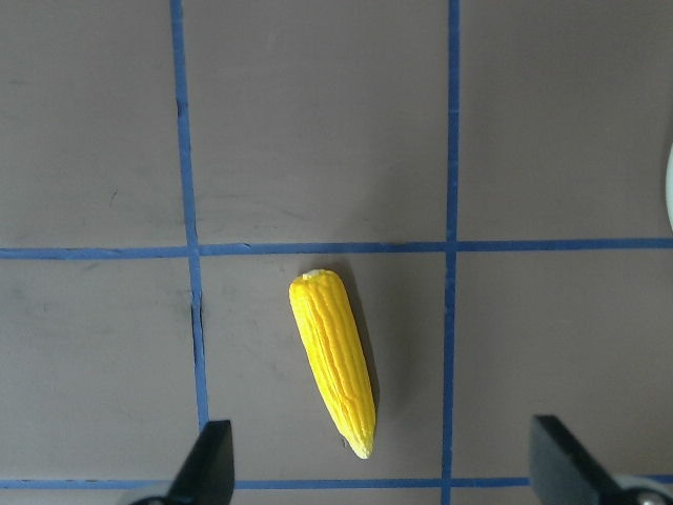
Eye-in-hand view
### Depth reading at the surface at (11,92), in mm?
The camera is separated from the surface at (11,92) by 432 mm.

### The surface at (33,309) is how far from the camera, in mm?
The z-distance from the camera to the surface at (33,309) is 463 mm.

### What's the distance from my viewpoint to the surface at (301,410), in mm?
The surface at (301,410) appears at a camera distance of 479 mm.

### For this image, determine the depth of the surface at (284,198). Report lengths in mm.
Along the camera's viewing axis, the surface at (284,198) is 445 mm out.

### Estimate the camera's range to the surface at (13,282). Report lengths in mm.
The picture puts the surface at (13,282) at a depth of 459 mm.

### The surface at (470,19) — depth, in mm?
The camera is separated from the surface at (470,19) by 419 mm.

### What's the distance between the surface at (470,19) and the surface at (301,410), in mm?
Taking depth into account, the surface at (470,19) and the surface at (301,410) are 392 mm apart.

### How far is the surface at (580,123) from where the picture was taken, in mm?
The surface at (580,123) sits 432 mm from the camera.

